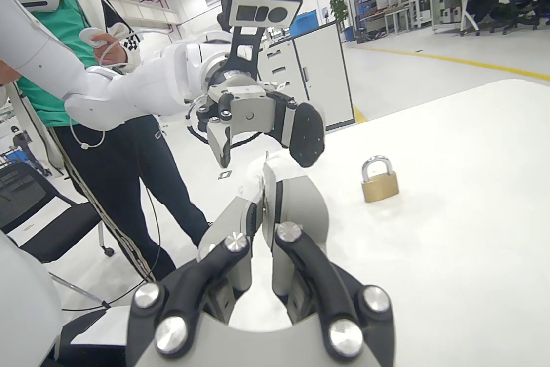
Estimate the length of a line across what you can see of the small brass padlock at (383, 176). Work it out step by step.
Actual size ≈ 4.2 cm
Opposite edges: (362, 181), (396, 174)
Size in pixels = √((396 − 362)² + (181 − 174)²) = 35 px
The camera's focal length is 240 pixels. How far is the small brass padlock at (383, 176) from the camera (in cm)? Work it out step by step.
Distance = focal length × actual size ÷ size in pixels = 240 × 4.2 ÷ 35 = 28.8 cm
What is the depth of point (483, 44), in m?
3.043
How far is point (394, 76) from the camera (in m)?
2.970
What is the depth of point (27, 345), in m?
0.288
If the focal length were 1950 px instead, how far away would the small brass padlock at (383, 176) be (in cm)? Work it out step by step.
Distance = focal length × actual size ÷ size in pixels = 1950 × 4.2 ÷ 35 = 234.0 cm
